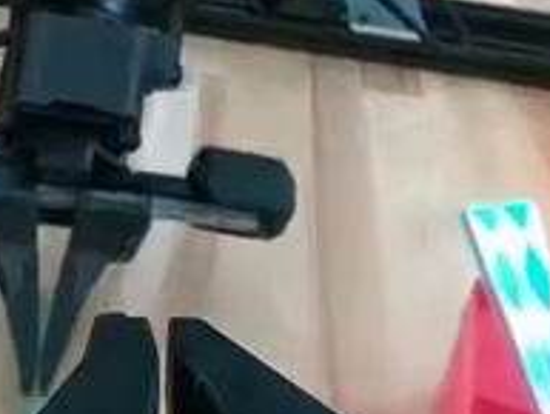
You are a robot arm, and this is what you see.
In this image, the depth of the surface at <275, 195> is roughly 37 cm.
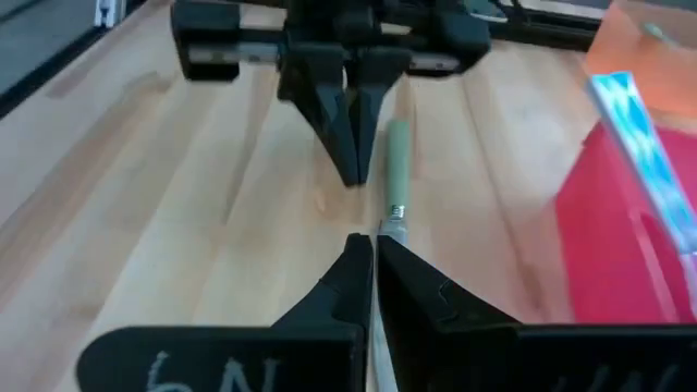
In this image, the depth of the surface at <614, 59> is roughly 38 cm.
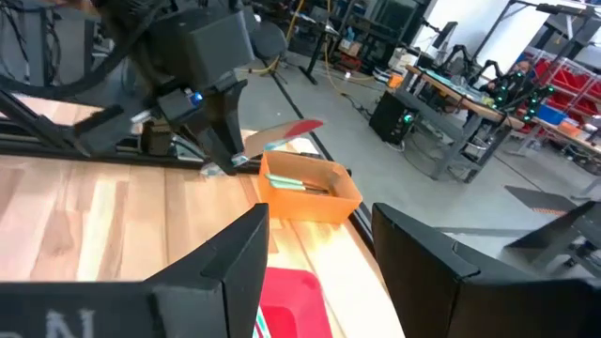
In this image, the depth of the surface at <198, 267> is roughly 6 cm.
